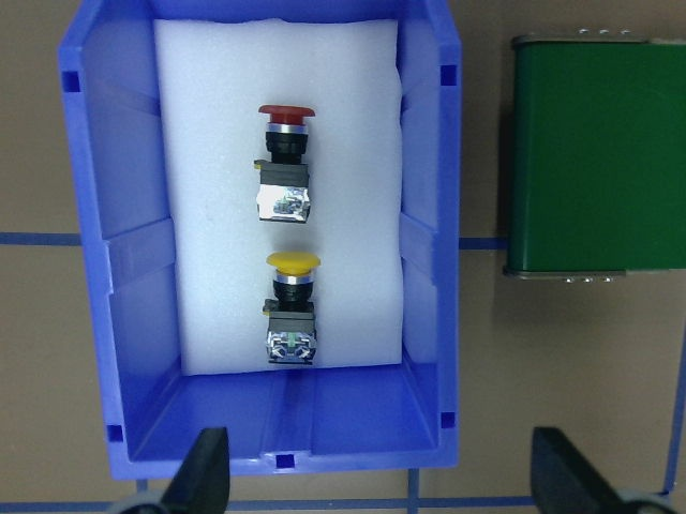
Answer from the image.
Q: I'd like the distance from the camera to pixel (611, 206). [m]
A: 0.342
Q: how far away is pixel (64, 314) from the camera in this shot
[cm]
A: 40.8
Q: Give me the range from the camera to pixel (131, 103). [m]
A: 0.307
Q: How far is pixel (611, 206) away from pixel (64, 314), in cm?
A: 42.7
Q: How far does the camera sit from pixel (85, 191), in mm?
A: 257
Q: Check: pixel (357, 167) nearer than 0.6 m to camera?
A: yes
